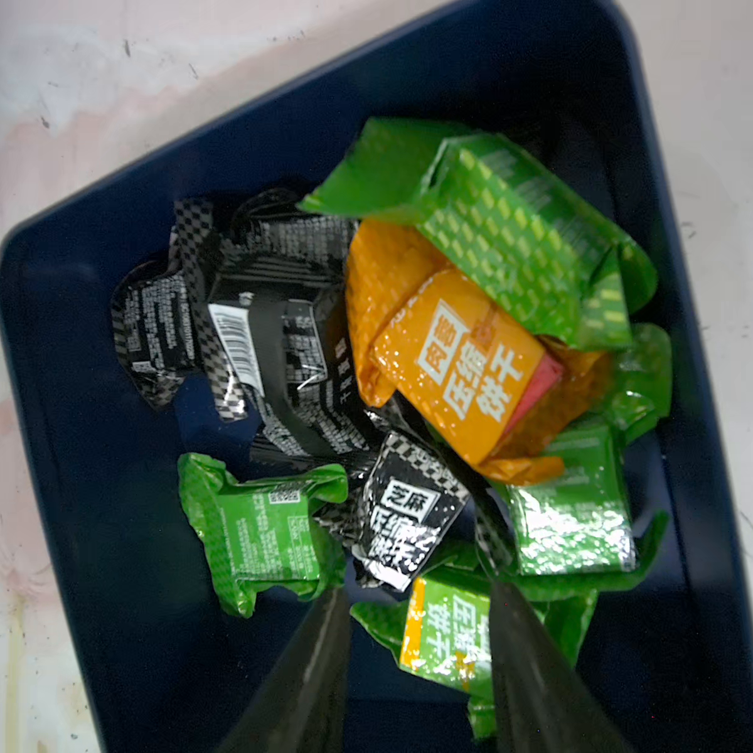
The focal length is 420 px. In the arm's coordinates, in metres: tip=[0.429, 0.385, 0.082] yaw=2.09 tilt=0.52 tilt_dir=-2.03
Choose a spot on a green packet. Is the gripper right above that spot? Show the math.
Green packet: at (447, 635)
Going straight down, the gripper lands at: (458, 528)
Gap right in the image: about -0.001 m
Gap up in the image: about -0.028 m
Image right, in the arm's axes = (cos(yaw), sin(yaw)) = (cos(2.09), sin(2.09)) = (-0.496, 0.868)
Image up, in the arm's axes = (-sin(yaw), cos(yaw)) = (-0.868, -0.496)
Move = gap right * image right + gap up * image up = -0.001 * (-0.496, 0.868) + (-0.028) * (-0.868, -0.496) = (0.025, 0.013) m
Target = tip + move = (0.429, 0.385) + (0.025, 0.013) = (0.454, 0.398) m
Length of the move = sqrt(0.025^2 + 0.013^2) = 0.028 m
Lined up (within 0.02 m)? 0.028 >= 0.02, so no
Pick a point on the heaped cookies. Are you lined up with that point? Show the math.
Heaped cookies: at (456, 364)
Going straight down, the gripper lands at: (458, 528)
Gap right in the image: about 0.006 m
Gap up in the image: about 0.052 m
Image right, in the arm's axes = (cos(yaw), sin(yaw)) = (cos(2.09), sin(2.09)) = (-0.496, 0.868)
Image up, in the arm's axes = (-sin(yaw), cos(yaw)) = (-0.868, -0.496)
Move = gap right * image right + gap up * image up = 0.006 * (-0.496, 0.868) + 0.052 * (-0.868, -0.496) = (-0.048, -0.021) m
Target = tip + move = (0.429, 0.385) + (-0.048, -0.021) = (0.381, 0.364) m
Length of the move = sqrt((-0.048)^2 + (-0.021)^2) = 0.052 m
Lined up (within 0.02 m)? 0.052 >= 0.02, so no
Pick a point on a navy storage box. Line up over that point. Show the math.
Navy storage box: at (78, 457)
Going straight down, the gripper lands at: (458, 528)
Gap right in the image: about -0.123 m
Gap up in the image: about 0.021 m
Image right, in the arm's axes = (cos(yaw), sin(yaw)) = (cos(2.09), sin(2.09)) = (-0.496, 0.868)
Image up, in the arm's axes = (-sin(yaw), cos(yaw)) = (-0.868, -0.496)
Move = gap right * image right + gap up * image up = -0.123 * (-0.496, 0.868) + 0.021 * (-0.868, -0.496) = (0.043, -0.117) m
Target = tip + move = (0.429, 0.385) + (0.043, -0.117) = (0.472, 0.268) m
Length of the move = sqrt(0.043^2 + (-0.117)^2) = 0.125 m
Lined up already (within 0.02 m)? 0.125 >= 0.02, so no
